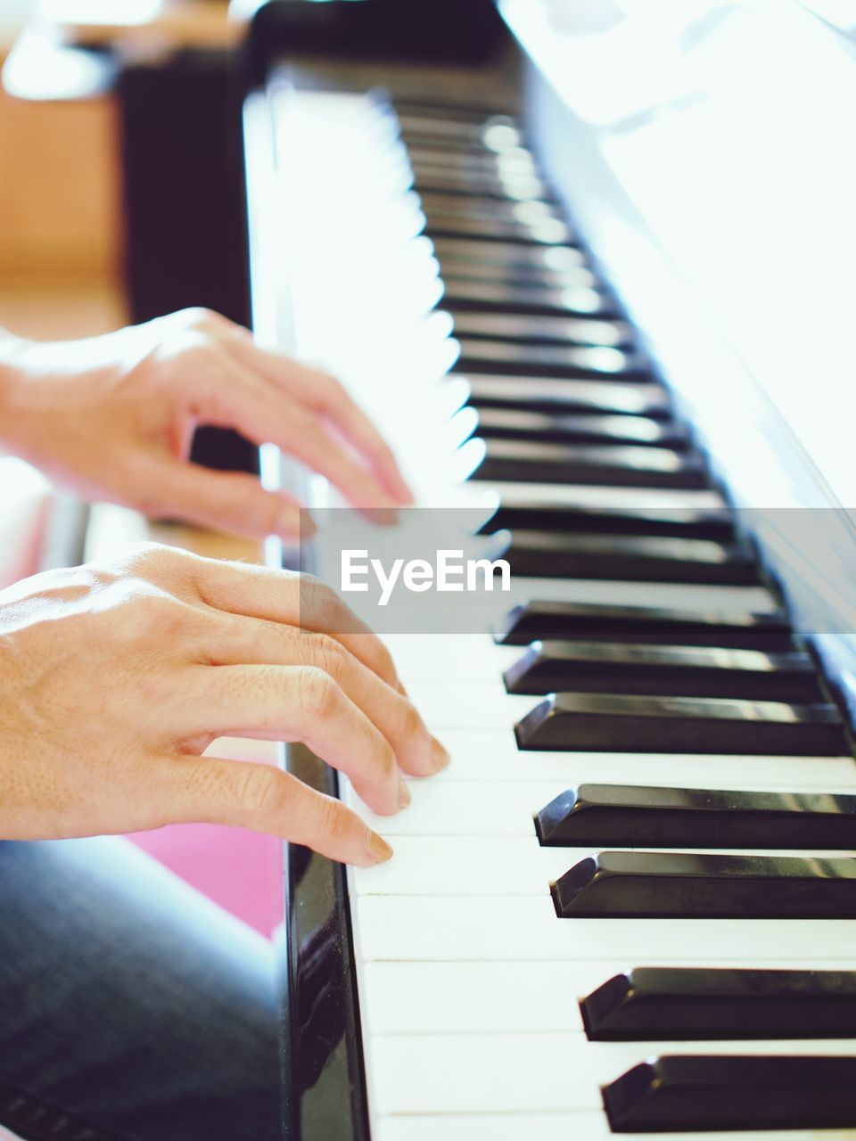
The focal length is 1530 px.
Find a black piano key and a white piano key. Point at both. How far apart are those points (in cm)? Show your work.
Black piano key: at (663, 671), depth ≈ 43.1 cm
White piano key: at (477, 997), depth ≈ 35.2 cm
Difference in the image plane ≈ 8.9 cm
Depth difference = 43.1 − 35.2 = 7.9 cm
Total distance = √(difference in the image plane² + depth difference²) = √(8.9² + 7.9²) = 11.9 cm
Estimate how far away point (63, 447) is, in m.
0.530
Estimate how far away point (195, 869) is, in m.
0.508
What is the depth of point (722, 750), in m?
0.416
